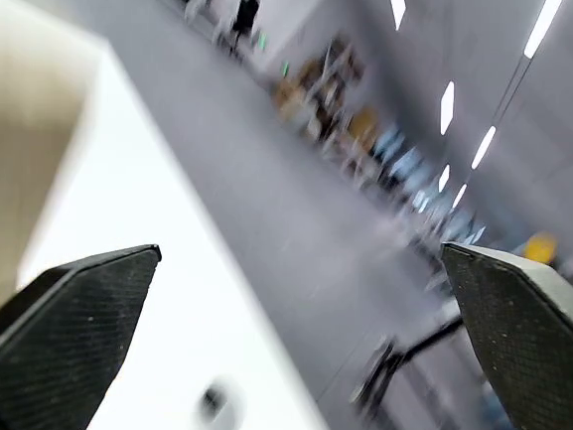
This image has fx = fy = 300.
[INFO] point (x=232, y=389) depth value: 31 cm
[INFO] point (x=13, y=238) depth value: 26 cm
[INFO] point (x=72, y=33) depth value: 59 cm
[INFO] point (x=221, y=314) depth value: 38 cm
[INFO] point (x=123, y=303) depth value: 8 cm
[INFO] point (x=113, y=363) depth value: 8 cm
